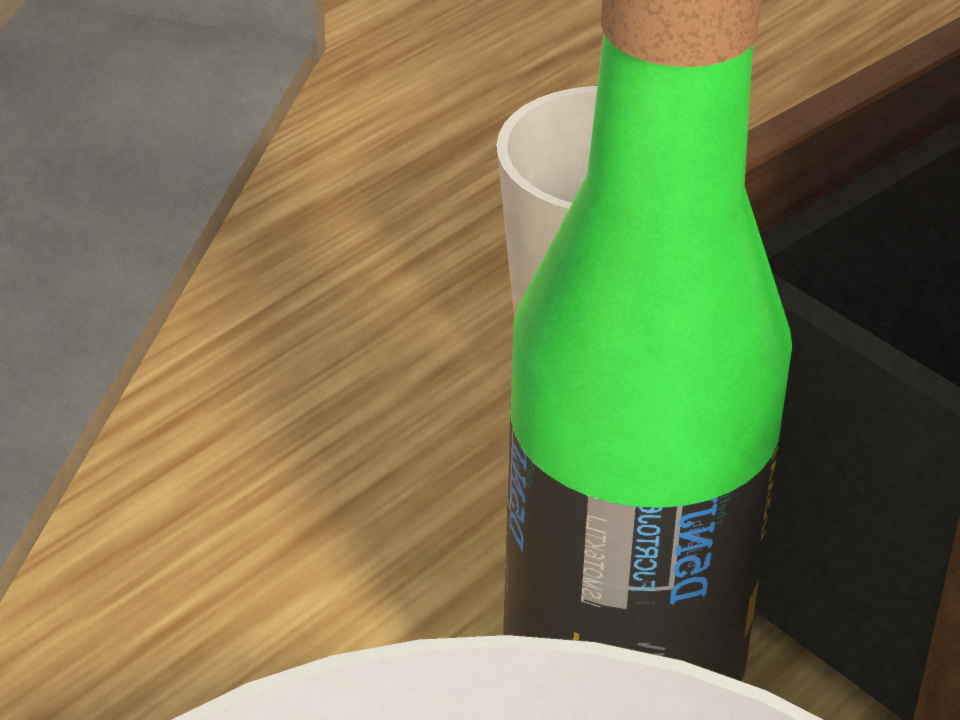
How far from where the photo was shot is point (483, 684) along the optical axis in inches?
16.16

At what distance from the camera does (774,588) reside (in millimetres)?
545

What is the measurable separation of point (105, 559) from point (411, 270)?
160 mm

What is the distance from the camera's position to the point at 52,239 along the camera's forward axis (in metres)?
0.681

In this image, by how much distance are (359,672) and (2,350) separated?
0.895 ft

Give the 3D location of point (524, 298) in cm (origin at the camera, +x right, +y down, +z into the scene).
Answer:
(1.0, -1.3, 44.4)

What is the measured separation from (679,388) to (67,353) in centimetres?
27.5

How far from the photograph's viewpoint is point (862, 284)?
55.0 centimetres

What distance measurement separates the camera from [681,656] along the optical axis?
0.467m

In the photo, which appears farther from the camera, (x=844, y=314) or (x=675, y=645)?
(x=844, y=314)

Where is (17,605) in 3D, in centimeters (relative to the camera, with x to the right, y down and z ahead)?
(-12.7, 6.8, 56.8)

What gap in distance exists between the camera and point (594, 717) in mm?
414

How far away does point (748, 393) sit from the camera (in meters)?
0.425

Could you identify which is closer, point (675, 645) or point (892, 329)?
point (675, 645)

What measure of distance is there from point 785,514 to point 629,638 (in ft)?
0.275

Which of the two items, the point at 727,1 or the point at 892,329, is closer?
the point at 727,1

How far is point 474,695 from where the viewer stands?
1.352 feet

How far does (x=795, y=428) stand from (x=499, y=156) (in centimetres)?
12.2

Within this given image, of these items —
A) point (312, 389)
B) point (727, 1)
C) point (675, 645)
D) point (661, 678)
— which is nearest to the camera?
point (727, 1)

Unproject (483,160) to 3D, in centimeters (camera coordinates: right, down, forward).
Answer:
(0.1, -7.1, 73.8)

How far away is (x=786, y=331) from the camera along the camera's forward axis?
1.435ft

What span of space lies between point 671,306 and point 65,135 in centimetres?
37.4

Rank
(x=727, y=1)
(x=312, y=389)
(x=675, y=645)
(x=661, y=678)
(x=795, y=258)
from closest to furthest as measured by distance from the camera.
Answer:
(x=727, y=1) < (x=661, y=678) < (x=675, y=645) < (x=795, y=258) < (x=312, y=389)
